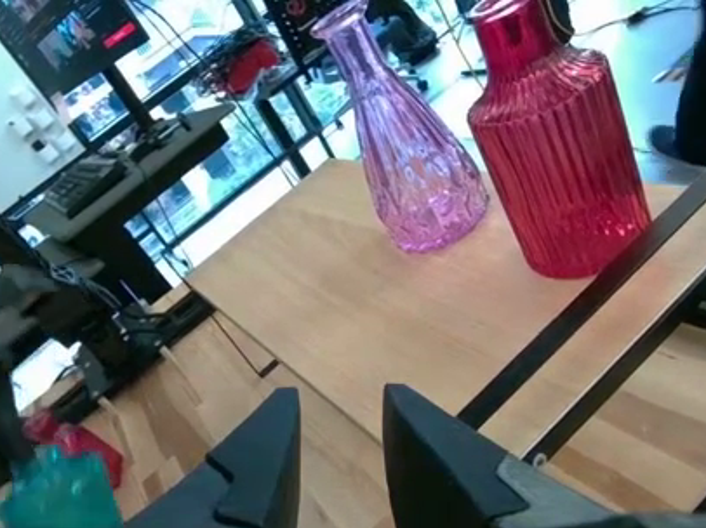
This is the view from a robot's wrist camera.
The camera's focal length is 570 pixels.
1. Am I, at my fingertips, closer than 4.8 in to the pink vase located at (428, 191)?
no
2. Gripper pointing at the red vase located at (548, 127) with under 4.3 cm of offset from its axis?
no
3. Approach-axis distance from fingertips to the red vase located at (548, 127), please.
14.4 cm
